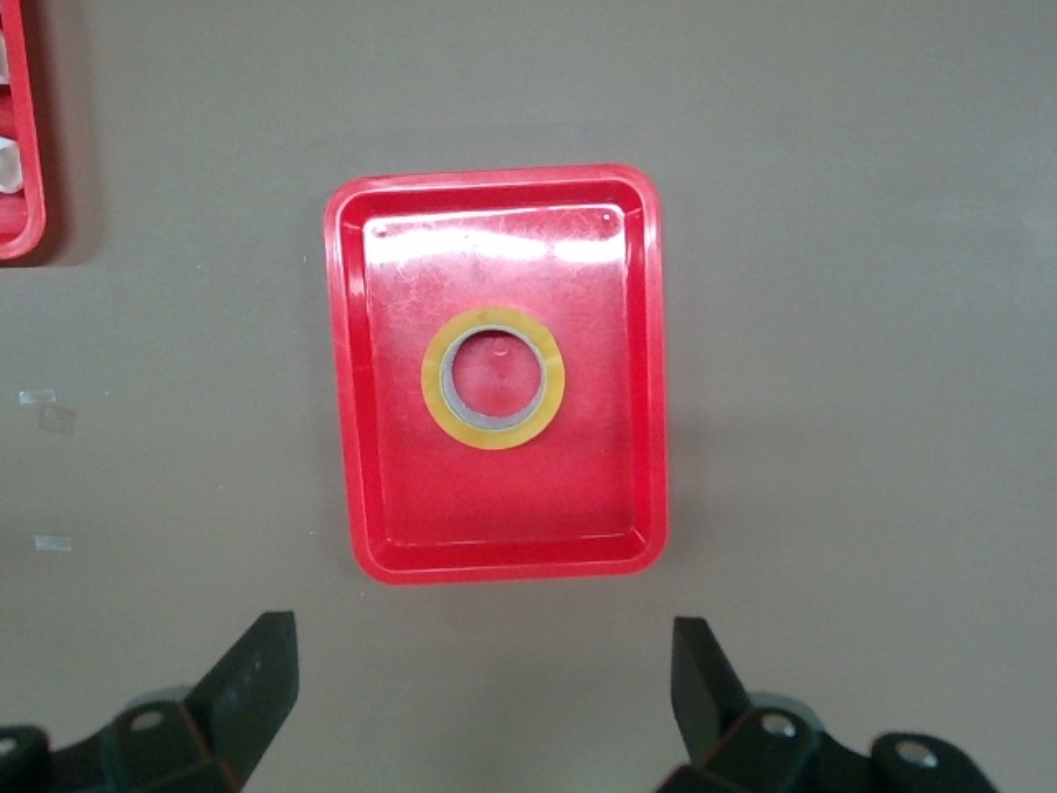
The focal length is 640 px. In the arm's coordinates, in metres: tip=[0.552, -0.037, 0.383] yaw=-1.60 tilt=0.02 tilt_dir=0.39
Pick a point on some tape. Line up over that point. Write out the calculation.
Tape: pixel (483, 430)
Spot straight below the gripper: (518, 433)
Error right in the image ≈ -0.028 m
Error up in the image ≈ 0.003 m
Image right, in the arm's axes = (cos(yaw), sin(yaw)) = (cos(-1.60), sin(-1.60)) = (-0.029, -1.000)
Image up, in the arm's axes = (-sin(yaw), cos(yaw)) = (1.000, -0.029)
Move = error right · image right + error up · image up = -0.028 · (-0.029, -1.000) + 0.003 · (1.000, -0.029) = (0.004, 0.028) m
Target = tip + move = (0.552, -0.037) + (0.004, 0.028) = (0.556, -0.009) m
Length of the move = √(0.004² + 0.028²) = 0.028 m
Already lined up (within 0.02 m)? 0.028 ≥ 0.02, so no
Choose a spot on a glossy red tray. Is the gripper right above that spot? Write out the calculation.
Glossy red tray: pixel (438, 256)
Spot straight below the gripper: (518, 433)
Error right in the image ≈ -0.066 m
Error up in the image ≈ 0.142 m
Image right, in the arm's axes = (cos(yaw), sin(yaw)) = (cos(-1.60), sin(-1.60)) = (-0.029, -1.000)
Image up, in the arm's axes = (-sin(yaw), cos(yaw)) = (1.000, -0.029)
Move = error right · image right + error up · image up = -0.066 · (-0.029, -1.000) + 0.142 · (1.000, -0.029) = (0.144, 0.062) m
Target = tip + move = (0.552, -0.037) + (0.144, 0.062) = (0.696, 0.025) m
Length of the move = √(0.144² + 0.062²) = 0.157 m
Lined up (within 0.02 m)? 0.157 ≥ 0.02, so no
